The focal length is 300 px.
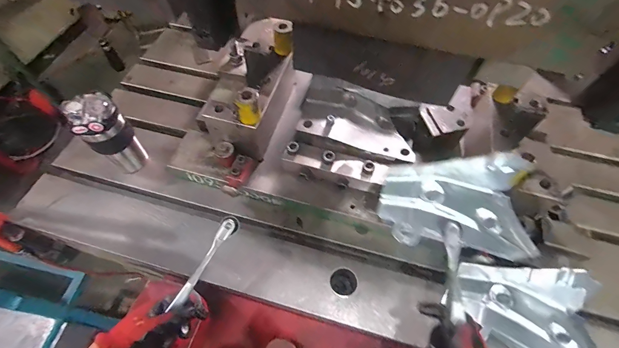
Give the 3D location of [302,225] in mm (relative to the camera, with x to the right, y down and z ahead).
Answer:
(-15, 107, 625)

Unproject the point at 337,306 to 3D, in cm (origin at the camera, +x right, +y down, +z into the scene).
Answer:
(5.0, 24.0, 54.4)

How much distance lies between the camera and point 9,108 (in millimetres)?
1666

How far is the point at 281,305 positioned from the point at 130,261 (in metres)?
0.320

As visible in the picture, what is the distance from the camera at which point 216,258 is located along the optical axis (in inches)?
21.14

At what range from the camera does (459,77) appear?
1.292 feet

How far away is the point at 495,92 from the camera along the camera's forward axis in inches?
23.80

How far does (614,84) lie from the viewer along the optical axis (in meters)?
0.396

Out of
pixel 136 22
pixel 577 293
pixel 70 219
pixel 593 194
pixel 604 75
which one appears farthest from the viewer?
pixel 136 22

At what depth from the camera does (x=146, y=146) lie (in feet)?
2.157

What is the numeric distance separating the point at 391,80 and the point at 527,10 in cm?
17.3

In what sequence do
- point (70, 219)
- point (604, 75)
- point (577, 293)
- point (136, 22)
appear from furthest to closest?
point (136, 22), point (70, 219), point (577, 293), point (604, 75)

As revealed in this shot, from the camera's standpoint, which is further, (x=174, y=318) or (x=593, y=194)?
(x=593, y=194)

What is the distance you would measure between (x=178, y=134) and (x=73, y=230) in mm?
282

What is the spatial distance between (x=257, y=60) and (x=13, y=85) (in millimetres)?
1724

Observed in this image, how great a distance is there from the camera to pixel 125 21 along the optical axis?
6.912ft

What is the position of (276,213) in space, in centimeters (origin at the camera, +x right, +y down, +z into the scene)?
(-7.0, 8.3, 63.1)

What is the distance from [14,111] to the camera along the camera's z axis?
5.653ft

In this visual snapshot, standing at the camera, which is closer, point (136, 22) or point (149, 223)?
point (149, 223)

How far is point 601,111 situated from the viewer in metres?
0.414

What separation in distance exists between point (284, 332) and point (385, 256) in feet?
0.790

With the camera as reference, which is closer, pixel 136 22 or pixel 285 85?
pixel 285 85

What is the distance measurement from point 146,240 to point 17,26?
66.32 inches
